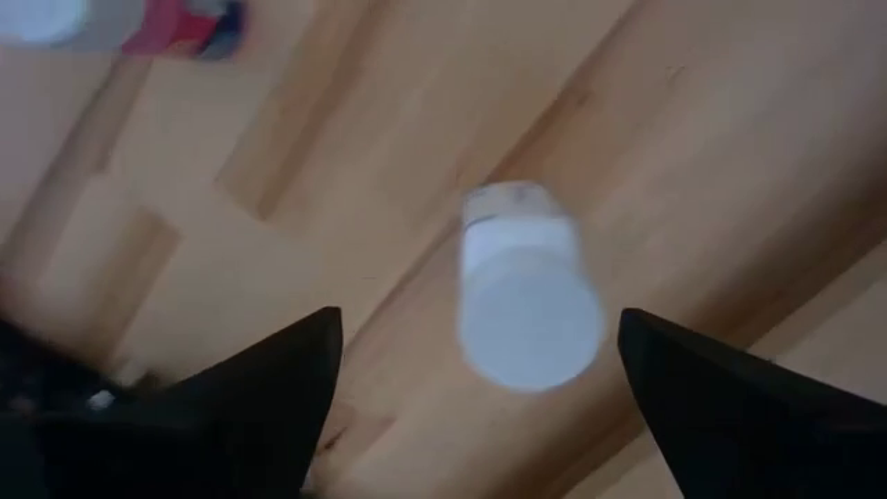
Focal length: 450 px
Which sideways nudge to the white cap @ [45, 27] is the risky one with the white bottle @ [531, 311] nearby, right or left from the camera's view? Right
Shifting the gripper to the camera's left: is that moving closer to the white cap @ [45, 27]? Yes
